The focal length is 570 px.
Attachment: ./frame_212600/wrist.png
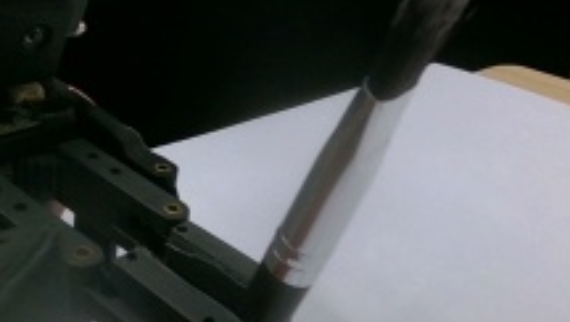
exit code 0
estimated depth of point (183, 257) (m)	0.152
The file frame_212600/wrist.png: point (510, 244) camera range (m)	0.321
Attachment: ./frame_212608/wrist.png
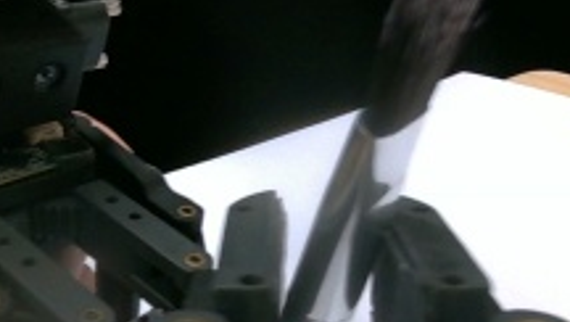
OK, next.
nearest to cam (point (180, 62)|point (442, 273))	point (442, 273)
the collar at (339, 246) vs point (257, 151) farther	point (257, 151)
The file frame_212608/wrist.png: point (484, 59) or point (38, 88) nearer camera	point (38, 88)
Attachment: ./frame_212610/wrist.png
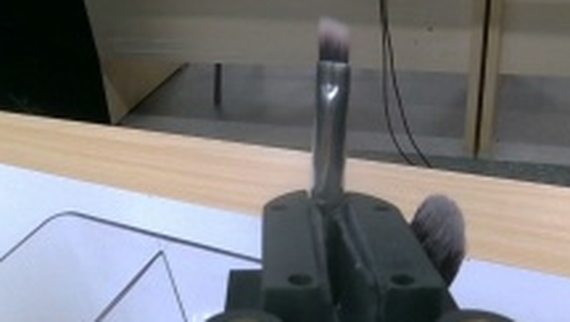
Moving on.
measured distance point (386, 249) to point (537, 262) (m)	0.256
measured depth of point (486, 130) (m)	1.489
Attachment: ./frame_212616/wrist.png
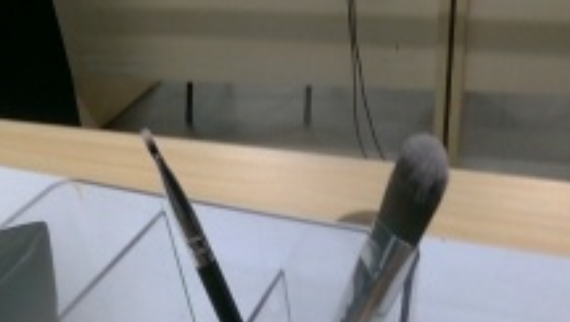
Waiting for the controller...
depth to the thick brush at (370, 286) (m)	0.147
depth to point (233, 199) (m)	0.396
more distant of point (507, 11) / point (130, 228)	point (507, 11)
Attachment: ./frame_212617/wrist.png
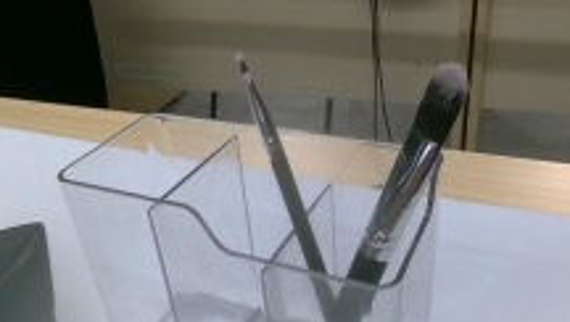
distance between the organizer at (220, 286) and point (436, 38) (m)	1.331
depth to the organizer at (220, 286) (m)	0.192
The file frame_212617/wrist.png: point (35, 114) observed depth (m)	0.589
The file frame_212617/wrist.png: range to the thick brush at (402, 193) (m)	0.192
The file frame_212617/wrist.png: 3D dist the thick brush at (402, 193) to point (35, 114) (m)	0.498
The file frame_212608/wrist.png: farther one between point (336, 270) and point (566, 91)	point (566, 91)
